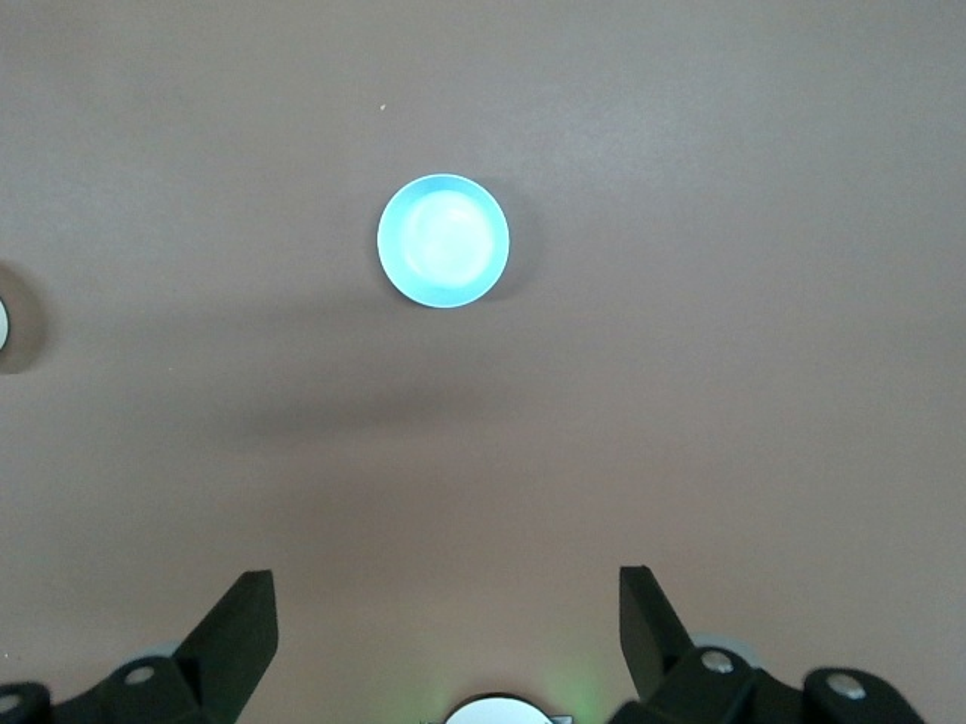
- Determine if the blue bowl located at x=444, y=234 is positioned left of the end effector.
- Yes.
- What's the forward offset of the blue bowl located at x=444, y=234 from the fingertips along the tool axis? Answer in a sentence.
- The axial distance from the jaws to the blue bowl located at x=444, y=234 is 0.420 meters.
- Robot, how far up or down in your own frame do you need to shift to line up with the blue bowl located at x=444, y=234? Answer in a sentence.
- In the eye-in-hand camera, the up/down gap between the gripper's aim and the blue bowl located at x=444, y=234 is 0.138 meters up.
